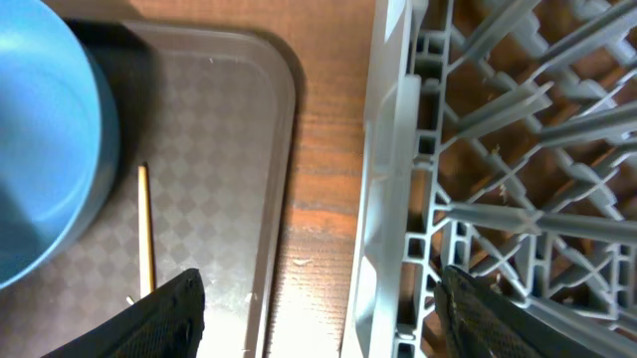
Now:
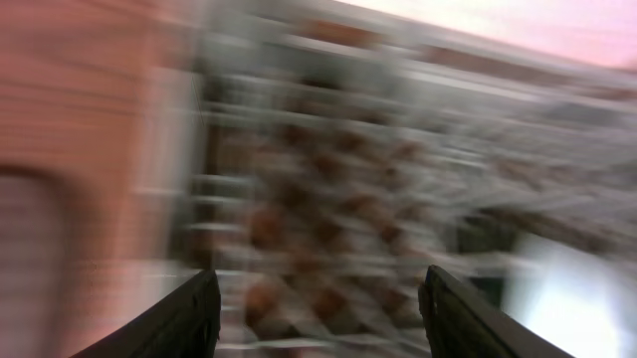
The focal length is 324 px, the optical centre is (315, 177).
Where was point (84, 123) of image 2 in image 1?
out of view
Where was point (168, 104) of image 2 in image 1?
out of view
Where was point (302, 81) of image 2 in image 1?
out of view
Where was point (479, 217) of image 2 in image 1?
out of view
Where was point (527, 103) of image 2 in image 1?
out of view
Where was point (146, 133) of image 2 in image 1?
out of view
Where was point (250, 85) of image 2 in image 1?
out of view
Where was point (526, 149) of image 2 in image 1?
out of view
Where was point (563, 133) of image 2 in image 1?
out of view
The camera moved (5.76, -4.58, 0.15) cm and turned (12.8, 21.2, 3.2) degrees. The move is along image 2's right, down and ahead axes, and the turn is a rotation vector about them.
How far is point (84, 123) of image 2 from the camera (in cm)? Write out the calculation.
Same point in image 1: out of view, so can't triangulate
Depth ≈ 23.8 cm
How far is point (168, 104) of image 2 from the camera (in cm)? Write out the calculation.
Same point in image 1: out of view, so can't triangulate
Depth ≈ 26.1 cm
